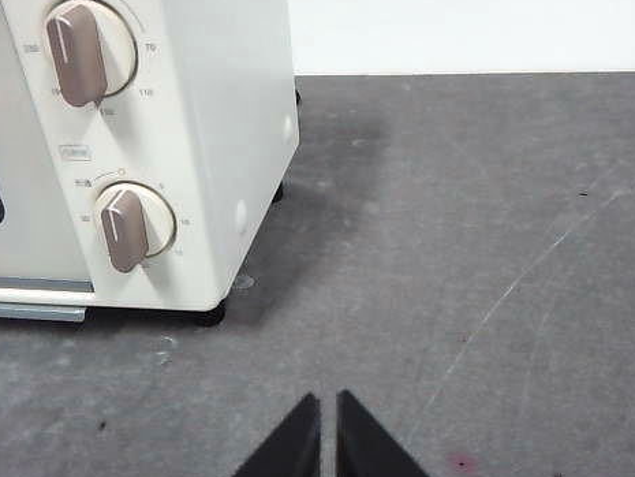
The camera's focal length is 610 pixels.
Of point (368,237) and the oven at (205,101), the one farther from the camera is point (368,237).
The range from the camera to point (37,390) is 12 in.
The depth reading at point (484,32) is 26 in.
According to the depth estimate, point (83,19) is 9 in from the camera.
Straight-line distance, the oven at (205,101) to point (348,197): 8 in.
